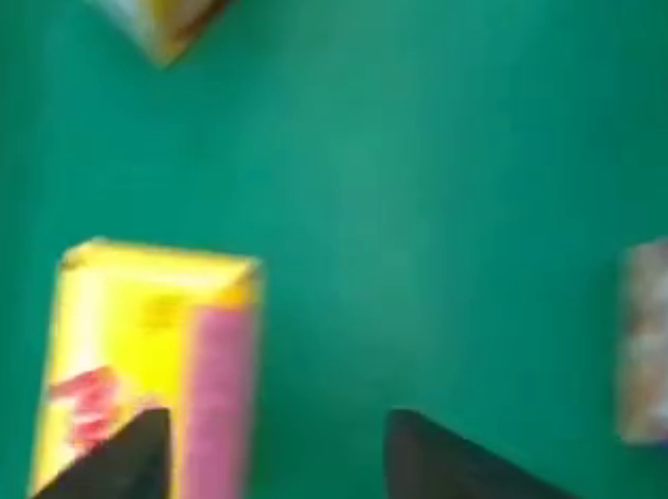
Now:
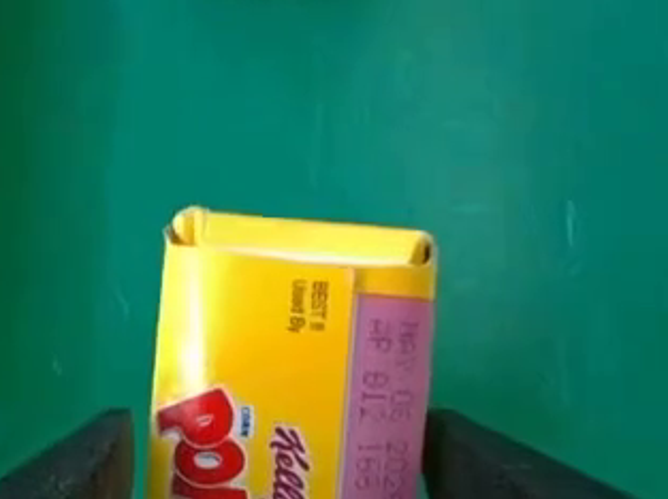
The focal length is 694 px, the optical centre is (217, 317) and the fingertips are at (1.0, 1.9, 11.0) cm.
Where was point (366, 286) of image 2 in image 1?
[201, 300]
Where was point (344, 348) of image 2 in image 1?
[186, 341]
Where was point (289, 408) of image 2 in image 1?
[147, 382]
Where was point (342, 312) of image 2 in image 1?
[185, 317]
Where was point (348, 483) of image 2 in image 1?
[190, 433]
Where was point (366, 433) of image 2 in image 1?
[203, 400]
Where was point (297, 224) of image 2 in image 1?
[167, 254]
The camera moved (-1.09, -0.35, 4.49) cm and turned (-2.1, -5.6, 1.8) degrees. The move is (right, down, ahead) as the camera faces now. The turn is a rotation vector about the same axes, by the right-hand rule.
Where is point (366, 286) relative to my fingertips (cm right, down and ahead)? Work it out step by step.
Match in image 1: (201, 300)
Lens distortion: small
Corrected for the turn = (201, 300) rotated by (2.1, 5.6, -1.8) degrees = (268, 274)
Shift in x = 268 - 366 = -98 px
Pixels from centre = 268 - 217 = 51 px
Depth = (focal length · move right - pixels from centre · move ahead) / shift = (694 · (-1.09) - 51 · 4.49) / (-98) = (-756.46 - 228.99) / (-98) = -985.45 / (-98) = 10.1 cm
Right of the camera = (x - centre x) · depth / focal length = (366 - 217) · 10.1 / 694 = 2.2 cm
Down from the camera = (y - centre y) · depth / focal length = (286 - 317) · 10.1 / 694 = -0.5 cm
Offset = (right, down, depth) - fingertips = (2.2, -0.5, 10.1) - (1.0, 1.9, 11.0) = (1.2, -2.4, -0.9) cm
Between the fingers? no
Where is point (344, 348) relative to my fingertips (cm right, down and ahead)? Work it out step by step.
Match in image 1: (186, 341)
Lens distortion: small
Corrected for the turn = (186, 341) rotated by (2.1, 5.6, -1.8) degrees = (254, 315)
Shift in x = 254 - 344 = -90 px
Pixels from centre = 254 - 217 = 37 px
Depth = (focal length · move right - pixels from centre · move ahead) / shift = (694 · (-1.09) - 37 · 4.49) / (-90) = (-756.46 - 166.13) / (-90) = -922.59 / (-90) = 10.3 cm
Right of the camera = (x - centre x) · depth / focal length = (344 - 217) · 10.3 / 694 = 1.9 cm
Down from the camera = (y - centre y) · depth / focal length = (348 - 317) · 10.3 / 694 = 0.5 cm
Offset = (right, down, depth) - fingertips = (1.9, 0.5, 10.3) - (1.0, 1.9, 11.0) = (0.9, -1.4, -0.7) cm
Between the fingers? maybe
